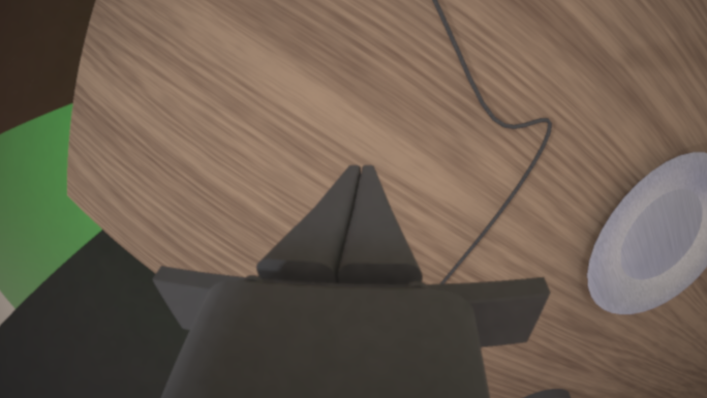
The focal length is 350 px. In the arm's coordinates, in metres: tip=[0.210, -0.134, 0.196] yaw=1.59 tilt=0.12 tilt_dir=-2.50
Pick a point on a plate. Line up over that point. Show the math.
Plate: at (662, 235)
Where the gripper would land: (386, 106)
Error right in the image ≈ 0.265 m
Error up in the image ≈ -0.111 m
Image right, in the arm's axes = (cos(yaw), sin(yaw)) = (cos(1.59), sin(1.59)) = (-0.019, 1.000)
Image up, in the arm's axes = (-sin(yaw), cos(yaw)) = (-1.000, -0.019)
Move = error right · image right + error up · image up = 0.265 · (-0.019, 1.000) + (-0.111) · (-1.000, -0.019) = (0.106, 0.267) m
Target = tip + move = (0.210, -0.134) + (0.106, 0.267) = (0.316, 0.133) m
Distance to move = √(0.106² + 0.267²) = 0.287 m
Lined up to begin with (within 0.02 m)? 0.287 ≥ 0.02, so no
